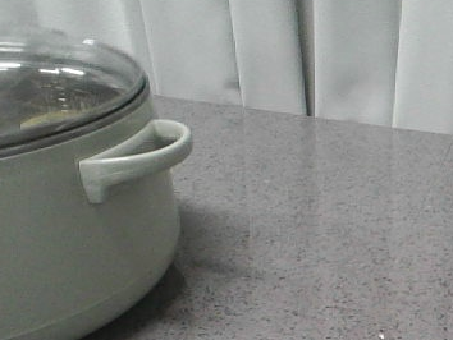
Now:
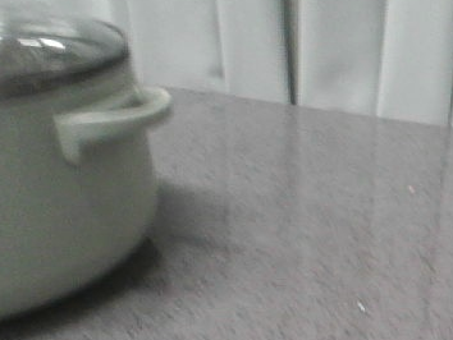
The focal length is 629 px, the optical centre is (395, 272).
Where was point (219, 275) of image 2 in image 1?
[241, 304]
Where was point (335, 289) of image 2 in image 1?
[356, 317]
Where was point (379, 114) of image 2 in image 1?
[395, 124]
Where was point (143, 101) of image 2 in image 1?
[163, 136]
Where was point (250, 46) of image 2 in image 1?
[265, 57]
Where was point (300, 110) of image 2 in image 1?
[315, 122]
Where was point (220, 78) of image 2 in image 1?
[236, 90]
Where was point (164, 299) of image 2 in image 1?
[188, 332]
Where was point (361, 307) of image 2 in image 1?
[381, 336]
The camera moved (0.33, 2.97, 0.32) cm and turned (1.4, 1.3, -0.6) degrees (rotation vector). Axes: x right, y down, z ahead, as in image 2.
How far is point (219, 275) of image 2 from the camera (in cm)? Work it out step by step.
In image 1: (241, 304)
Lens distortion: small
With the camera's turn undone = (241, 304) rotated by (-1.4, -1.3, 0.6) degrees = (225, 318)
Disparity in y = 318 - 275 = 43 px
Pixels from centre = 318 - 272 = 46 px
Depth = (focal length * move down - pixels from centre * move ahead) / disparity = (629 * 2.97 - 46 * 0.32) / 43 = (1868.13 - 14.72) / 43 = 1853.41 / 43 = 43.1 cm
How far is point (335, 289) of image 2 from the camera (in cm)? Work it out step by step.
In image 1: (356, 317)
Lens distortion: small
With the camera's turn undone = (356, 317) rotated by (-1.4, -1.3, 0.6) degrees = (341, 332)
Disparity in y = 332 - 289 = 43 px
Pixels from centre = 332 - 272 = 60 px
Depth = (focal length * move down - pixels from centre * move ahead) / disparity = (629 * 2.97 - 60 * 0.32) / 43 = (1868.13 - 19.2) / 43 = 1848.93 / 43 = 43.0 cm
